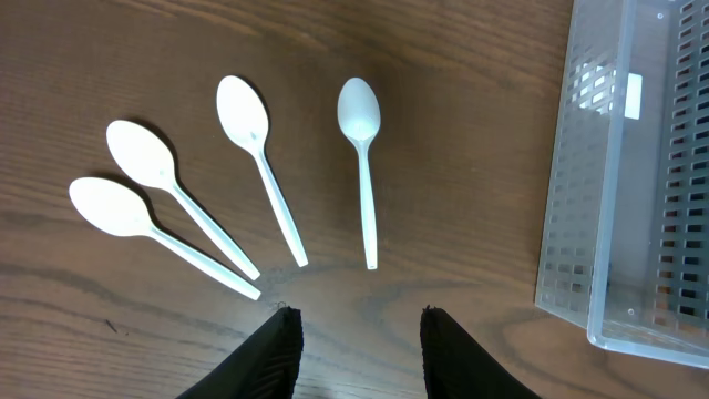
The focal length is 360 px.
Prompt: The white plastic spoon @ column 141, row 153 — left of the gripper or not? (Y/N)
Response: Y

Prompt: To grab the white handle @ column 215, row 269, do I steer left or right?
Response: left

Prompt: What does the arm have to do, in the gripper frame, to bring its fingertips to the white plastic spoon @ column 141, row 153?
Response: left: 7.0 inches / down: 0.9 inches / forward: 8.2 inches

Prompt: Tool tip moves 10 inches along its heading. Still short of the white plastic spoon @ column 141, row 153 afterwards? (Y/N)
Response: N

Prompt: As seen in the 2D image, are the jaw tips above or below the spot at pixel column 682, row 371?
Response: above

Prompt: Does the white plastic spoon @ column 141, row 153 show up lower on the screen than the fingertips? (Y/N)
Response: N

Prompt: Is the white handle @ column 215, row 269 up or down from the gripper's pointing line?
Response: down

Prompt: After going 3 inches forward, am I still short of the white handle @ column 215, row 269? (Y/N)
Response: Y

